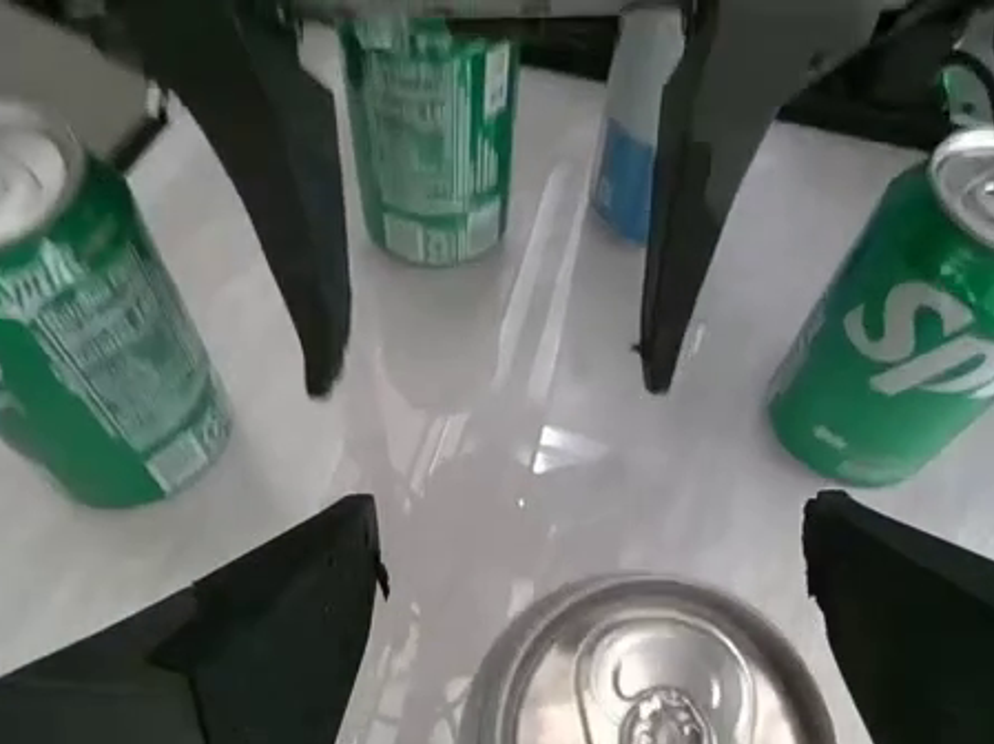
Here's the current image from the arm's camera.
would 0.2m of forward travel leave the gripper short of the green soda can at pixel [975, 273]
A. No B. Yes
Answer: A
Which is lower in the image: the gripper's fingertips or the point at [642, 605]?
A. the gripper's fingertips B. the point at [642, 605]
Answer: B
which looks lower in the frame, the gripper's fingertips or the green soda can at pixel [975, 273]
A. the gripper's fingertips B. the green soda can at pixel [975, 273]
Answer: A
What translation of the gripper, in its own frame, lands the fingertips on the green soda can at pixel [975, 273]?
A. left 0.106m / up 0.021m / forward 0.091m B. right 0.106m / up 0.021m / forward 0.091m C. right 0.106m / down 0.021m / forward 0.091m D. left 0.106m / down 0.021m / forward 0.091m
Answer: B
